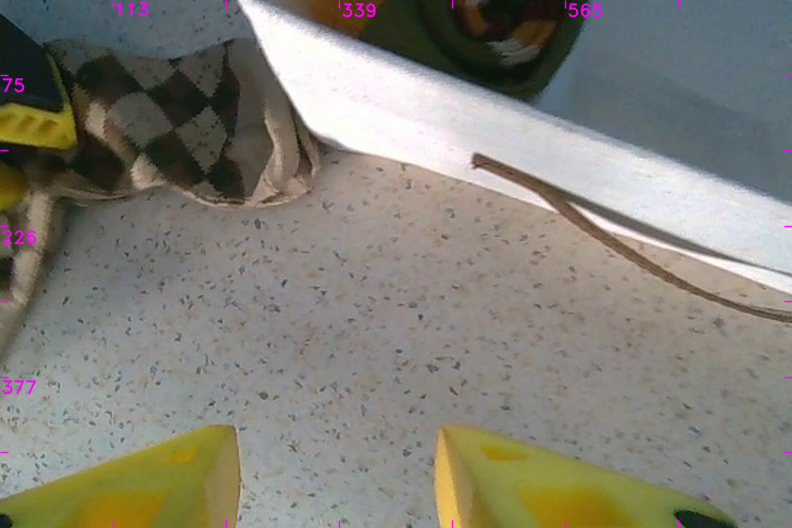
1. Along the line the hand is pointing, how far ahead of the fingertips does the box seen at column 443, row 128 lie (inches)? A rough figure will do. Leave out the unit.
4
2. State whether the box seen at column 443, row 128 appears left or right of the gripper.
right
